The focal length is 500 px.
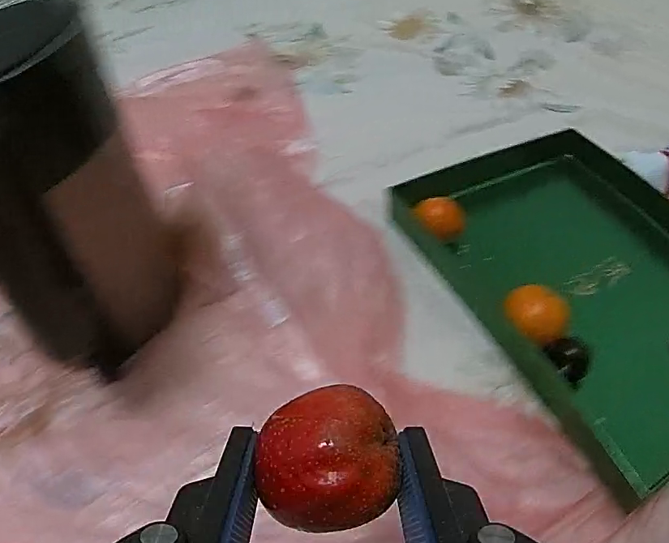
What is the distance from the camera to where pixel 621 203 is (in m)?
0.41

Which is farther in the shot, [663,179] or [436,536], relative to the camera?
[663,179]

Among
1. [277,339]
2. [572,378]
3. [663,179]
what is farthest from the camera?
[663,179]

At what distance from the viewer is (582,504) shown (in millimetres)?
220

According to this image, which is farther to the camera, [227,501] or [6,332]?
[6,332]

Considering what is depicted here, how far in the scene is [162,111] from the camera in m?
0.51

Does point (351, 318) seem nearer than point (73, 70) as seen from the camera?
No

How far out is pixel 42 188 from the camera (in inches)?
8.82

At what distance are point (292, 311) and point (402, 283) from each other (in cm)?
8.5

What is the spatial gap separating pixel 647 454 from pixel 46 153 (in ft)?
1.26

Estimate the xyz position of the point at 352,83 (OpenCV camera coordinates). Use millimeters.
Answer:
(22, -230, 576)

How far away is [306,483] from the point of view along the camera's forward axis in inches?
3.66

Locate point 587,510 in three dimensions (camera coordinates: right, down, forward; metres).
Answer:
(0.136, 0.124, 0.217)

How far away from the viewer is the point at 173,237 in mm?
380

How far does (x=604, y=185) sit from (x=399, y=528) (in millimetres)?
378

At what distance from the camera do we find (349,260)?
0.32 m

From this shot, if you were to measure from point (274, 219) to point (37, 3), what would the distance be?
22.2 cm

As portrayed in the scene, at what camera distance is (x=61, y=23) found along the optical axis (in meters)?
0.21

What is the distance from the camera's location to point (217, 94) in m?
0.56

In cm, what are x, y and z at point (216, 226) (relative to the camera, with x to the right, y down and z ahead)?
(-9.1, -3.6, 37.8)

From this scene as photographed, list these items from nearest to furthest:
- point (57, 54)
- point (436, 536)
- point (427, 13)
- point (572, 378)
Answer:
point (436, 536), point (57, 54), point (572, 378), point (427, 13)

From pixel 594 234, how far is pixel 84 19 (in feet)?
1.34

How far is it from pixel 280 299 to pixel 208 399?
8.6 centimetres
